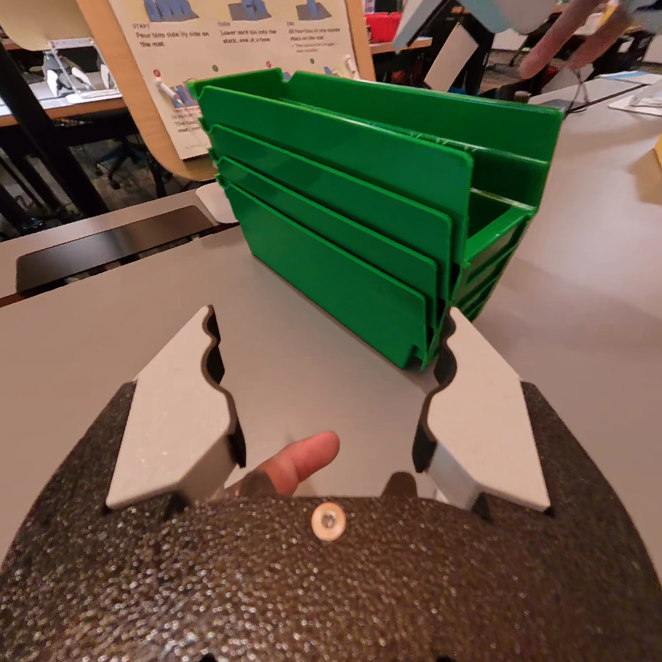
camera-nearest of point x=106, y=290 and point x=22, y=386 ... Point x=22, y=386.
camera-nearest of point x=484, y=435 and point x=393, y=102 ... Point x=484, y=435.
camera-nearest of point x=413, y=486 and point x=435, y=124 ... Point x=413, y=486.
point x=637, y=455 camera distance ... 20.7 centimetres.
